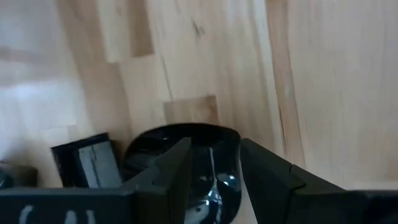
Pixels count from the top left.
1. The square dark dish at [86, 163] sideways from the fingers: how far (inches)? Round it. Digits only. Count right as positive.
-4
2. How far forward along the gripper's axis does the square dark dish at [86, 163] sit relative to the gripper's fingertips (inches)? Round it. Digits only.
2
